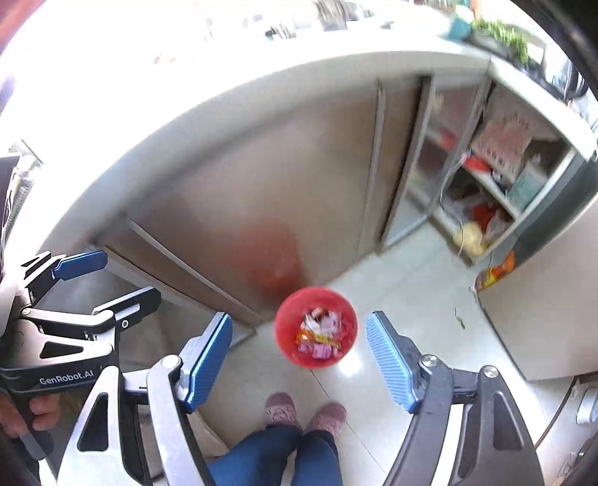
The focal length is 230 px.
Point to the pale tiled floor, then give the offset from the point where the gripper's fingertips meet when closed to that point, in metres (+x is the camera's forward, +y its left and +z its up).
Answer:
[404,295], offset (0.659, -0.390, -0.116)

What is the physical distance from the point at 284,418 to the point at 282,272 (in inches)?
19.66

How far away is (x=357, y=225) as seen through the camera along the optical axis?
57.3cm

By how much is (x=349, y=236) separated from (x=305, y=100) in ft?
1.434

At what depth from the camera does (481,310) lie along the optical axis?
2.280ft

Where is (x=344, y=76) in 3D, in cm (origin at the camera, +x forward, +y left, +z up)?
(18.4, -4.7, 19.0)

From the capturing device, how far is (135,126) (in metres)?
0.148

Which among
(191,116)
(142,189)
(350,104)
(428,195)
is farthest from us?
(428,195)

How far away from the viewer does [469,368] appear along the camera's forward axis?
24.10 inches

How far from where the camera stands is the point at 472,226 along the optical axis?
2.280ft

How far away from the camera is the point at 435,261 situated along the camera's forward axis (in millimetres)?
823

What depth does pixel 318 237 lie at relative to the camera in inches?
20.04

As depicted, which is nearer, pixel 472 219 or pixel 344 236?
pixel 344 236

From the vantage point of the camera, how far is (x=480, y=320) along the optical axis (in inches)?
26.83

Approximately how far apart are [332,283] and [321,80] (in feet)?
2.414

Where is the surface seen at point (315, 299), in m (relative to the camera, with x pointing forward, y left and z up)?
(0.666, -0.046, -0.129)

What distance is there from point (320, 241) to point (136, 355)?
57.3 cm

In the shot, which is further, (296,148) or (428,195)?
(428,195)
